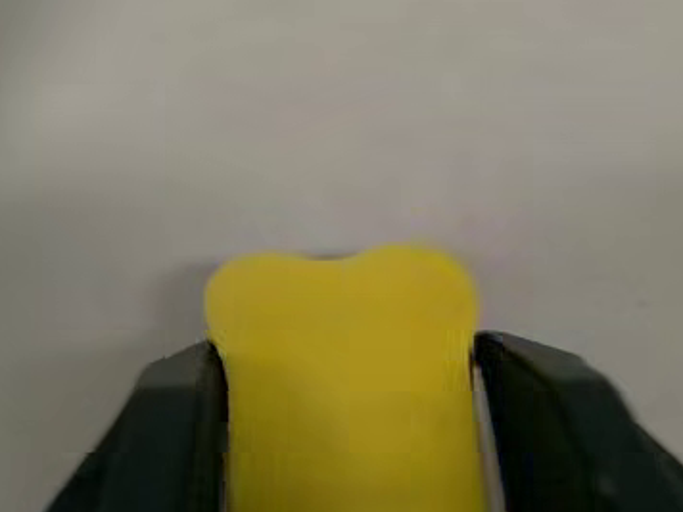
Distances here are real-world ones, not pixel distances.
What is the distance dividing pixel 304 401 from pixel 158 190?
43 mm

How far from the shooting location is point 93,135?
117 millimetres

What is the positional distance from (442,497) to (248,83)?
2.91 inches

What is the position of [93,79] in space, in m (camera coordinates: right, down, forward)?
(-0.040, -0.028, 0.121)

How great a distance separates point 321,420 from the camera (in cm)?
9.1

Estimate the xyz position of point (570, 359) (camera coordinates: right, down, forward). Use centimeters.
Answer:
(2.6, 1.2, 8.7)

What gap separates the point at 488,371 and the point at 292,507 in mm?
30

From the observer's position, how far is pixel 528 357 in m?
0.09

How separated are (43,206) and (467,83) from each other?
0.07m

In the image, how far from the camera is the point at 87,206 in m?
0.11

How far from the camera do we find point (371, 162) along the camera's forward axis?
0.12 m

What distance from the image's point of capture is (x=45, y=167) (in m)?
0.11

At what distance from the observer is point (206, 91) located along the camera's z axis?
12.4 cm

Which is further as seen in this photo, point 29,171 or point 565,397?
point 29,171

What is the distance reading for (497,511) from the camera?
9.2 cm

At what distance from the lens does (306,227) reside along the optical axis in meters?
0.12

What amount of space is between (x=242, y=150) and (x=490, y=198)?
40mm

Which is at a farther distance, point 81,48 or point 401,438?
point 81,48

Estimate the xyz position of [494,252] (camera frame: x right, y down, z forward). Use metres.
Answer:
(0.023, 0.000, 0.118)

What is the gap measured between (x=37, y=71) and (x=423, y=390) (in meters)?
0.08

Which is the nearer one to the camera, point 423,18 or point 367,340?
point 367,340
